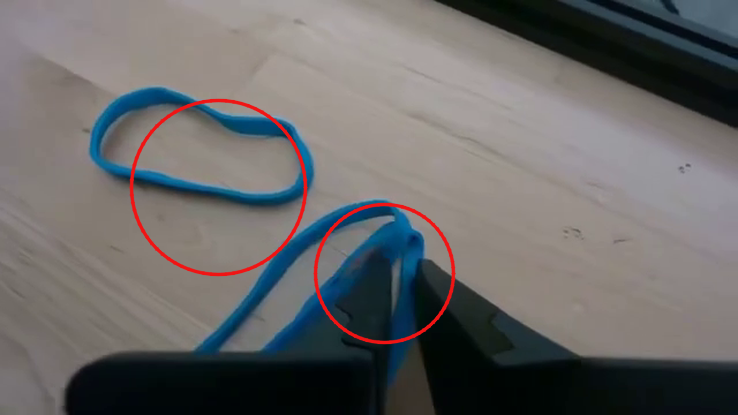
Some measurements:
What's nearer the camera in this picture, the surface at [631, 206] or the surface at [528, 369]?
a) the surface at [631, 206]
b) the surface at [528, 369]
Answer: b)
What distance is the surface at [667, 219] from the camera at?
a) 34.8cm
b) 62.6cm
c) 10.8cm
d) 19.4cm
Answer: c)
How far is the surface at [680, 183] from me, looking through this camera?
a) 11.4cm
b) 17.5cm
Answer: a)
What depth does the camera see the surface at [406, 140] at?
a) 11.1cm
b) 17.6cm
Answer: a)
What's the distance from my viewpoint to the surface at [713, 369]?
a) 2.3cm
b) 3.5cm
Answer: b)
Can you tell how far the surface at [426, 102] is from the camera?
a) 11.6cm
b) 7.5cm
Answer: a)
